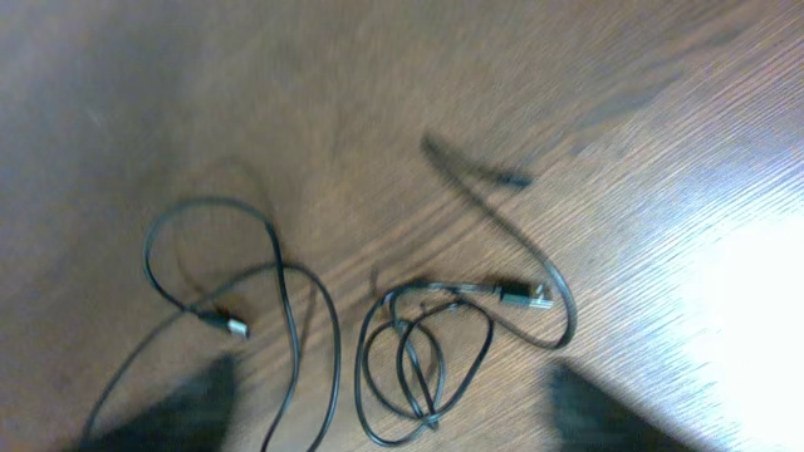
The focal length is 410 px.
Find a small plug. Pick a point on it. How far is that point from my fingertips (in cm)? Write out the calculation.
Where the fingertips would meet: at (397, 375), depth ≈ 9.5 cm
Small plug: at (520, 294), depth ≈ 23.6 cm
Forward = object depth − fingertip depth = 23.6 − 9.5 = 14.1 cm
Right of the fingertips ≈ 7.1 cm
Down from the fingertips ≈ 0.5 cm
Distance = √(forward² + right² + down²) = √(14.1² + 7.1² + 0.5²) = 15.8 cm
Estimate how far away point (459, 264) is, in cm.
24.3
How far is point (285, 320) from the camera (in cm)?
26.6
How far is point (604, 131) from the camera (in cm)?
22.4
